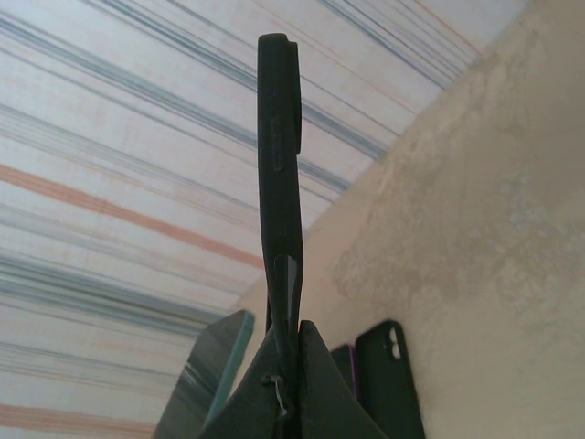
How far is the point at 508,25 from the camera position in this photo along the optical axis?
41.5 cm

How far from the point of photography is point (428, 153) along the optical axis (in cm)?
45.8

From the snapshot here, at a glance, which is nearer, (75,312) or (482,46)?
(482,46)

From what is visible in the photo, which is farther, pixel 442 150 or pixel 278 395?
pixel 442 150

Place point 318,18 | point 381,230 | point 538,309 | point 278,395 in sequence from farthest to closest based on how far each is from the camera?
point 381,230 → point 318,18 → point 538,309 → point 278,395

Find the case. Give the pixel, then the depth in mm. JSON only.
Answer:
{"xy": [280, 155], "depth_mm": 89}

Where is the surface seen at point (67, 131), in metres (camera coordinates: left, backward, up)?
(0.330, -0.528, 0.127)

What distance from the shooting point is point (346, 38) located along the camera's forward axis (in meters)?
0.430

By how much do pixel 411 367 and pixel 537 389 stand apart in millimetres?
120

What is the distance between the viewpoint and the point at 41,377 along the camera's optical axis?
702mm

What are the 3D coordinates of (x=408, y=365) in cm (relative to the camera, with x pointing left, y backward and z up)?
(-12.0, -36.4, -15.0)

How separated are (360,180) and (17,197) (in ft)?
1.942

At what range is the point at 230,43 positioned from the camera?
0.435 meters

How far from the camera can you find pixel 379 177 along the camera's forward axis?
1.750 ft

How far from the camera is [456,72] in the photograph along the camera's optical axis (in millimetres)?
459

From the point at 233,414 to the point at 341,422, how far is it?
0.056 ft

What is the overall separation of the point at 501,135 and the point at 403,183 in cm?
13.7

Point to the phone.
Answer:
(215, 371)

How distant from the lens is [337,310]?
0.508 m
